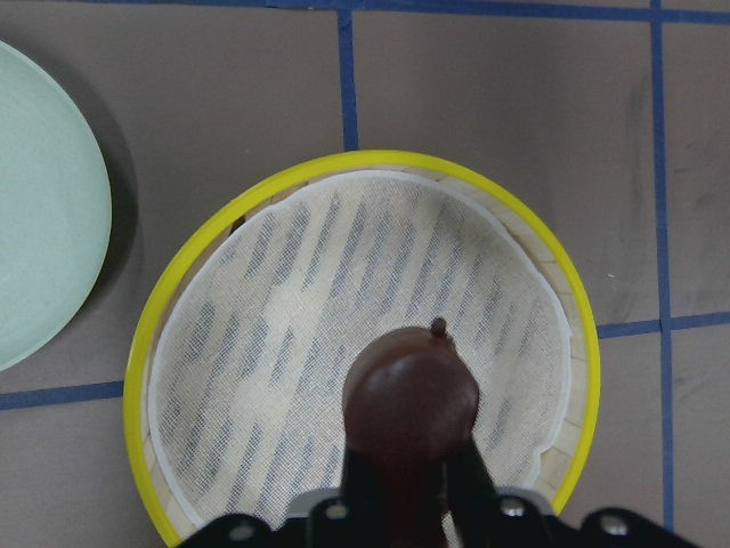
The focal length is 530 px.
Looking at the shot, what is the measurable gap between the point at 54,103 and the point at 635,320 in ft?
1.370

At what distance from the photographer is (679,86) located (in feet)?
1.327

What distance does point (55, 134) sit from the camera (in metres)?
0.302

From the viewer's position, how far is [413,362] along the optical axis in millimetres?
133

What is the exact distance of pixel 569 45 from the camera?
1.253ft

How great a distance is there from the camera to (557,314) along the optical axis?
0.272 meters

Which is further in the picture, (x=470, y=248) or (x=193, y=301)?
(x=470, y=248)

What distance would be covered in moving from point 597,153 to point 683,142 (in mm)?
77

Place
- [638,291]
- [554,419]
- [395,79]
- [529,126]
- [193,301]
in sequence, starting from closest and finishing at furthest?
[193,301], [554,419], [395,79], [529,126], [638,291]

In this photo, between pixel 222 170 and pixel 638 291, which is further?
pixel 638 291

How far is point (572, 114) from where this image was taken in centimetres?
38.5

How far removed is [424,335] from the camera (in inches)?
5.62

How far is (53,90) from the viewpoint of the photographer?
28.8 cm

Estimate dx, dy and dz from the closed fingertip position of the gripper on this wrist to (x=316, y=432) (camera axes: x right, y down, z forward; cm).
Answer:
(-3.9, 2.2, 10.6)

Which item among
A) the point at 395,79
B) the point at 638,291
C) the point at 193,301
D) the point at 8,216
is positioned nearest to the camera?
the point at 193,301

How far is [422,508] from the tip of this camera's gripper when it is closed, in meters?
0.027

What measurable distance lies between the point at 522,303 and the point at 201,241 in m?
0.170

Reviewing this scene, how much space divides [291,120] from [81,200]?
134mm

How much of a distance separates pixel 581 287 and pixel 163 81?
26.9cm

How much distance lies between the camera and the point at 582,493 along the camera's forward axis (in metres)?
0.402

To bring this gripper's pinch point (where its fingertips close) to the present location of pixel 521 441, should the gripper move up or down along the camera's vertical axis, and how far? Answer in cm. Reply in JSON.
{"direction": "down", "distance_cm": 3.3}

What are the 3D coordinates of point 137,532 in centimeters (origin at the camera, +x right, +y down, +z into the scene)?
(-14.7, 16.4, 33.2)

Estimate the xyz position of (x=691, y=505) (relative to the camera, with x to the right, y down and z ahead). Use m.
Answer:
(0.261, 0.188, 0.426)

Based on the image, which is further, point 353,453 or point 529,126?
point 529,126

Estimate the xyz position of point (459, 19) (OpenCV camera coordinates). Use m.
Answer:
(0.061, -0.174, 0.363)

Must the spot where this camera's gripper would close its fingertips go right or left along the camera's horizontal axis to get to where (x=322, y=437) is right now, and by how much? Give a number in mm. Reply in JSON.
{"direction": "left", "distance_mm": 36}

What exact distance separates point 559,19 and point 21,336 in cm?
40.8
